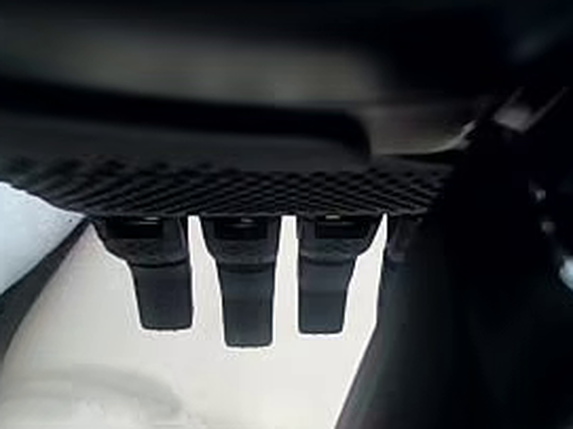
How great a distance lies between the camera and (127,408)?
0.838 ft

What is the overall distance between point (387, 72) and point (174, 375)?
8.94 inches

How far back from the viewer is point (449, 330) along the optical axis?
6.1 centimetres

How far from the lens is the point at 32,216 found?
1.008ft

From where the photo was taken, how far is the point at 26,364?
0.29m

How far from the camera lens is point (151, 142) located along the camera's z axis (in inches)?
2.74

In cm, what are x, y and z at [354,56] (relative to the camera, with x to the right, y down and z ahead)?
(0.6, -1.4, 5.8)

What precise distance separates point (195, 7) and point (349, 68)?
1.4cm

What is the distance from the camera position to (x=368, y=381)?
0.239 ft

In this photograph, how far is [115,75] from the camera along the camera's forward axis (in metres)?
0.06

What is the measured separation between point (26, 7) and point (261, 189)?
3.6 cm

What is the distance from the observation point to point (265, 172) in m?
0.08

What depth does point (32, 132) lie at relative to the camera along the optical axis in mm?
68

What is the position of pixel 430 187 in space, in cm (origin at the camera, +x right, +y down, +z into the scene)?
(1.8, -0.3, 8.0)

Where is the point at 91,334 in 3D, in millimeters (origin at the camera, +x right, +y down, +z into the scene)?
(-85, 53, 278)
